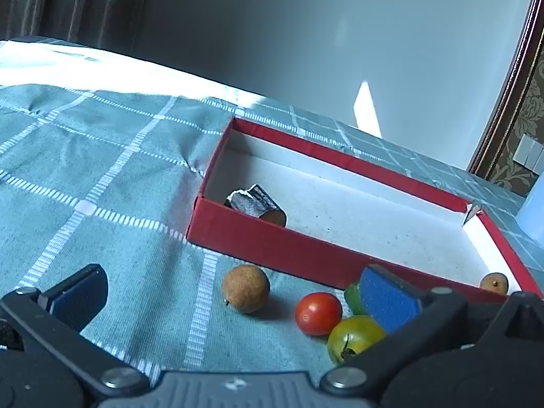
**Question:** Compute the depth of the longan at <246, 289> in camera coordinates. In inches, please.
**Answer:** The camera sees the longan at <246, 289> at a depth of 7.6 in.

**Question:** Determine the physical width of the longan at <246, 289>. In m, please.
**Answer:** The width across the longan at <246, 289> works out to 0.026 m.

